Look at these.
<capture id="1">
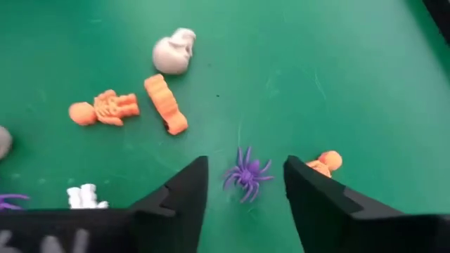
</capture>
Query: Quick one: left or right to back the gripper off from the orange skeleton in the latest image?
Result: Right.
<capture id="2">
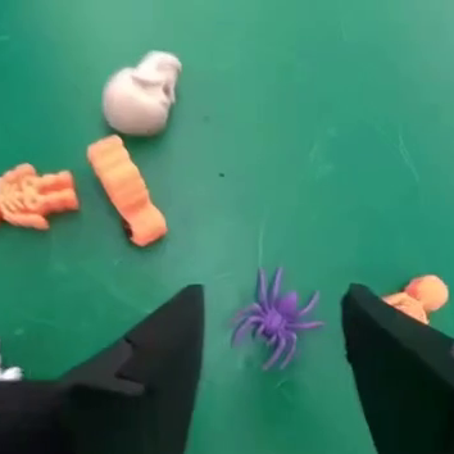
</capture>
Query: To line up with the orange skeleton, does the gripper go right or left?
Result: Left.
